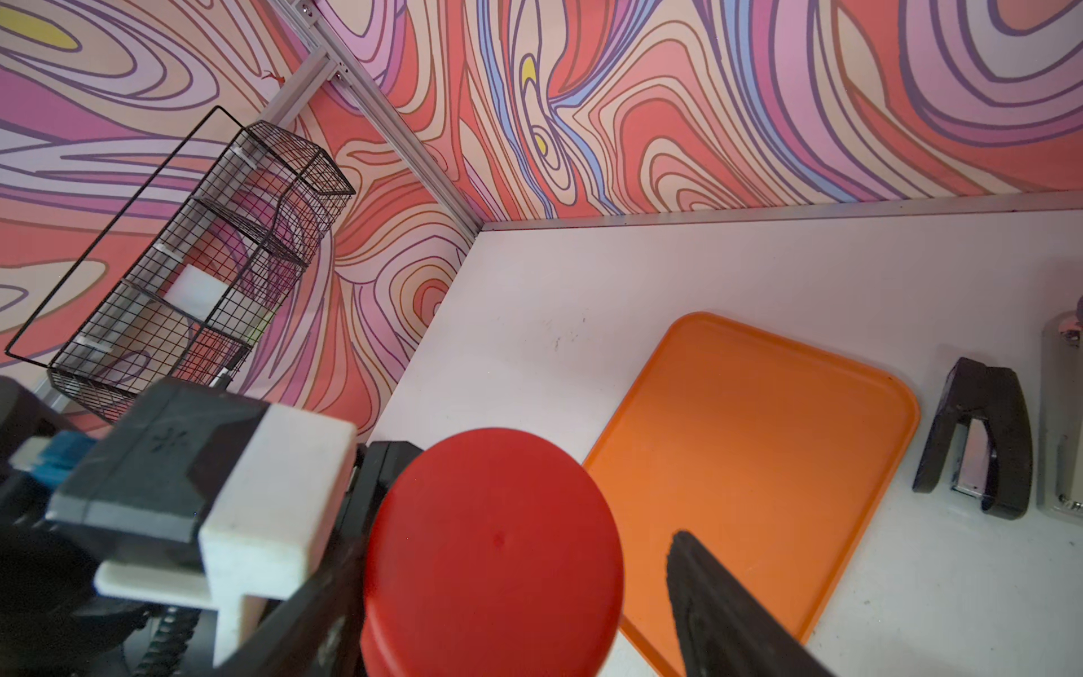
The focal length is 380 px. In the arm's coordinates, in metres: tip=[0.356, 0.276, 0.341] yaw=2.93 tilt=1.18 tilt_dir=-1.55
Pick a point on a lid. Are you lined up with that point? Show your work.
Lid: pixel (492, 555)
Going straight down, the gripper lands at: (525, 554)
Error right in the picture ~ -0.001 m
Error up in the picture ~ -0.002 m
Picture right, in the arm's axes = (cos(yaw), sin(yaw)) = (cos(2.93), sin(2.93)) = (-0.978, 0.210)
Picture up, in the arm's axes = (-sin(yaw), cos(yaw)) = (-0.210, -0.978)
Move = error right * picture right + error up * picture up = -0.001 * (-0.978, 0.210) + (-0.002) * (-0.210, -0.978) = (0.001, 0.002) m
Target = tip + move = (0.356, 0.276) + (0.001, 0.002) = (0.357, 0.278) m
Distance to move = sqrt(0.001**2 + 0.002**2) = 0.002 m
Lined up (within 0.02 m)? 0.002 < 0.02, so yes
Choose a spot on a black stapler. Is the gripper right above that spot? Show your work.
Black stapler: pixel (973, 436)
Going straight down, the gripper lands at: (525, 554)
Error right in the picture ~ 0.211 m
Error up in the picture ~ 0.102 m
Picture right, in the arm's axes = (cos(yaw), sin(yaw)) = (cos(2.93), sin(2.93)) = (-0.978, 0.210)
Picture up, in the arm's axes = (-sin(yaw), cos(yaw)) = (-0.210, -0.978)
Move = error right * picture right + error up * picture up = 0.211 * (-0.978, 0.210) + 0.102 * (-0.210, -0.978) = (-0.228, -0.055) m
Target = tip + move = (0.356, 0.276) + (-0.228, -0.055) = (0.128, 0.221) m
Distance to move = sqrt((-0.228)**2 + (-0.055)**2) = 0.235 m
Lined up (within 0.02 m)? 0.235 >= 0.02, so no
